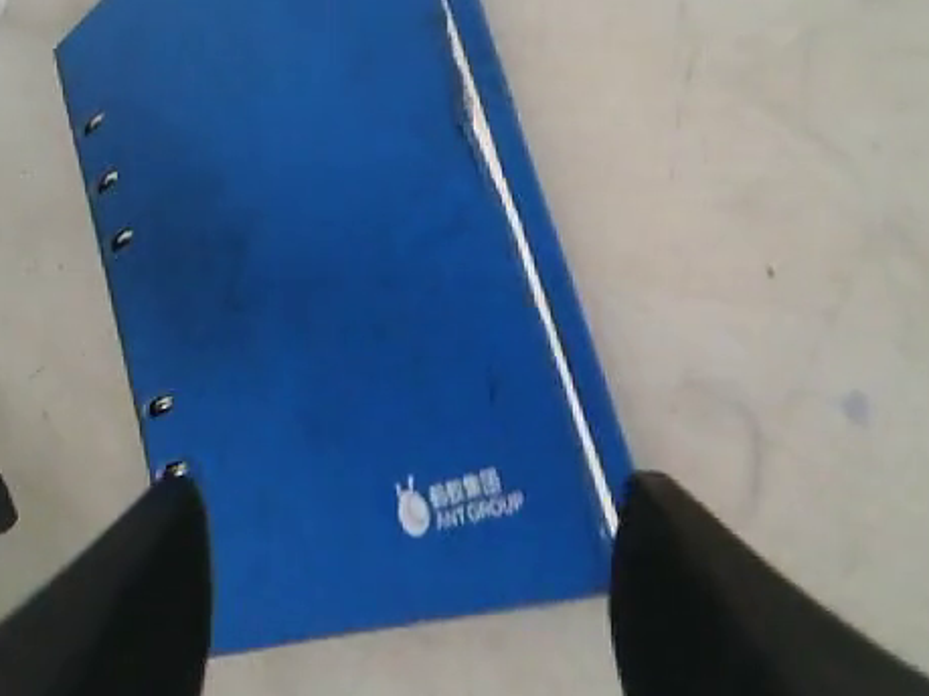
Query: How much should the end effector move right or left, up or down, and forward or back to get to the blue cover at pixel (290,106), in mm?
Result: left 26, up 28, forward 137
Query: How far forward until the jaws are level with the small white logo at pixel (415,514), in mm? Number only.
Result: 77
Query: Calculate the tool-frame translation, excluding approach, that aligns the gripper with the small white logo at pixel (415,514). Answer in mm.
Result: right 3, down 46
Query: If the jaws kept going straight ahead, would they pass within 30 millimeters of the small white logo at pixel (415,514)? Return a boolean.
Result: False
